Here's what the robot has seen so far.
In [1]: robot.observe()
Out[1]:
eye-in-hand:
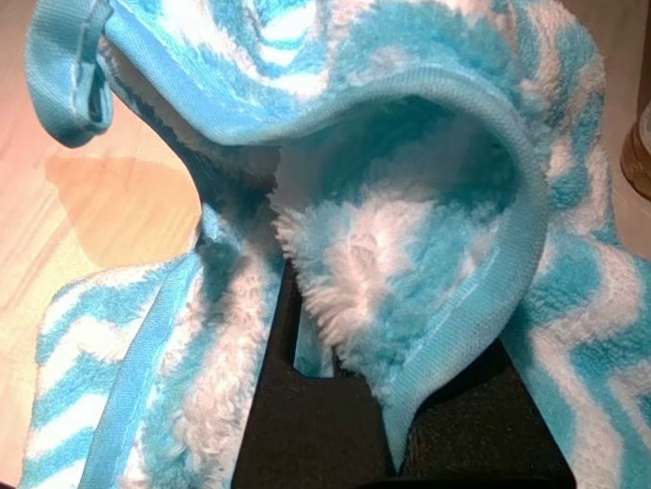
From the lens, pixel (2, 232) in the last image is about 41.6 cm away.
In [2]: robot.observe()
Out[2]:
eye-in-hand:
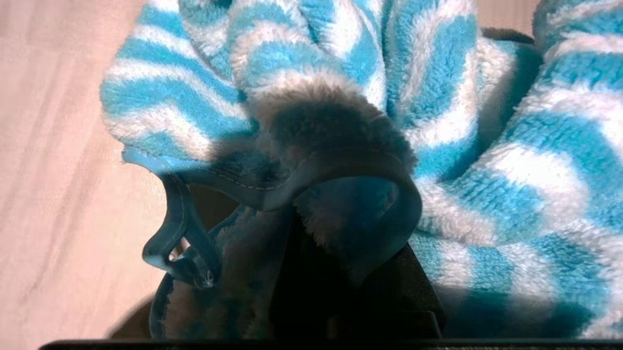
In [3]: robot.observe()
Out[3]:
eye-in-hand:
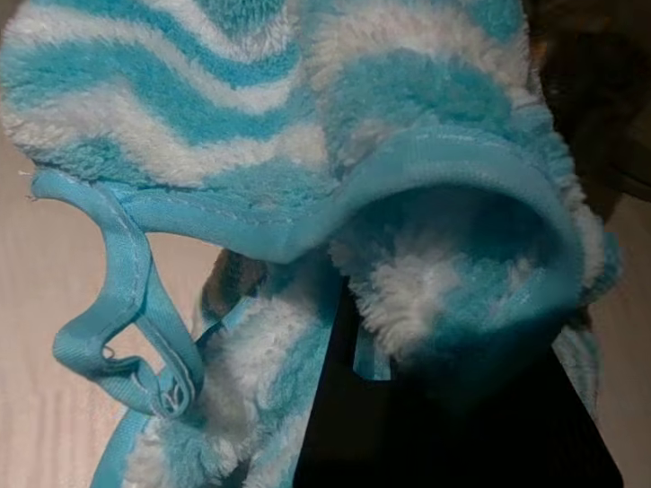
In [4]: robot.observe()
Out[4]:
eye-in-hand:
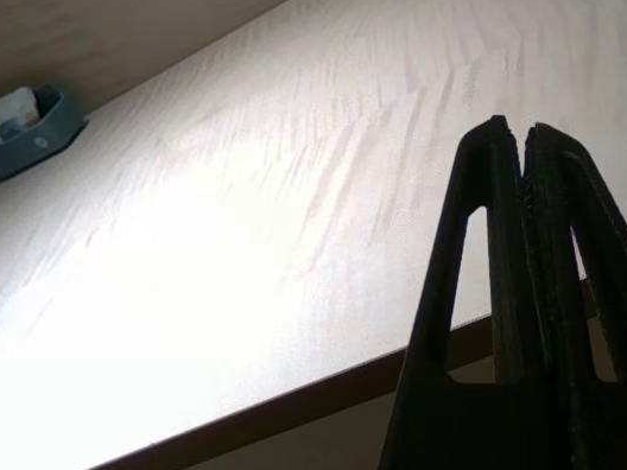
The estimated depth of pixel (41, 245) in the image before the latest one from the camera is 37.9 cm.
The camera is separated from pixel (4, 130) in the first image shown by 44.7 cm.
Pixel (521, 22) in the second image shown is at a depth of 19.1 cm.
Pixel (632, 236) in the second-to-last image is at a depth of 36.9 cm.
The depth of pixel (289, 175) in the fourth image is 46.8 cm.
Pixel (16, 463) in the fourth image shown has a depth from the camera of 41.3 cm.
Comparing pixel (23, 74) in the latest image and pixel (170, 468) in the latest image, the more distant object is pixel (23, 74) in the latest image.
